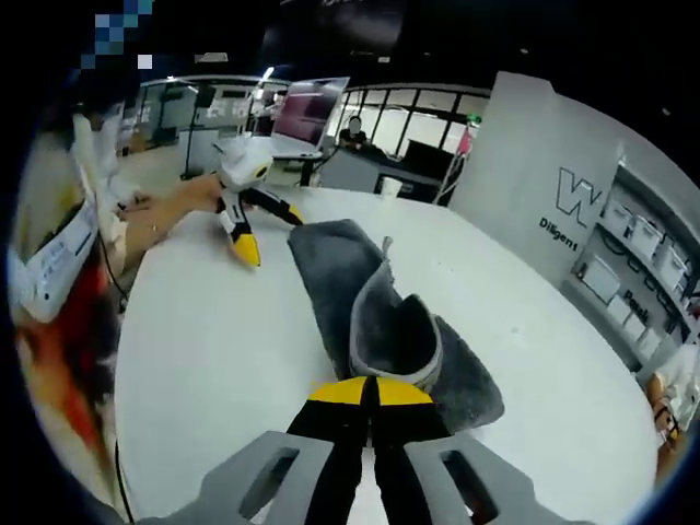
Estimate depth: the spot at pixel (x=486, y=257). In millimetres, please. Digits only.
696
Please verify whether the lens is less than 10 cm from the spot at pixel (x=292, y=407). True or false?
false
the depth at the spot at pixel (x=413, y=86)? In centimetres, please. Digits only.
346.8
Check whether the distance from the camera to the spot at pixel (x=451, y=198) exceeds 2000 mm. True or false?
true
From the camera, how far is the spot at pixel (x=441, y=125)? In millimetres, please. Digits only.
3349
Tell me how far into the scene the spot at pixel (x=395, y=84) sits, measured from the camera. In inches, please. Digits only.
148.8
